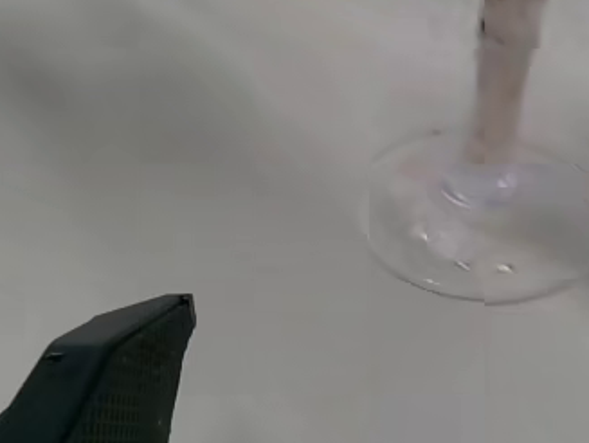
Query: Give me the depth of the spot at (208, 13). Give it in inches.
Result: 10.4 in
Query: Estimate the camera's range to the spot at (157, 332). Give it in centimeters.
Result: 8.9 cm
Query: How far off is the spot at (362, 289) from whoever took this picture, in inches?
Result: 6.6 in
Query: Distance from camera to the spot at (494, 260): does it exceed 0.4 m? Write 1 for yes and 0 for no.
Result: 0
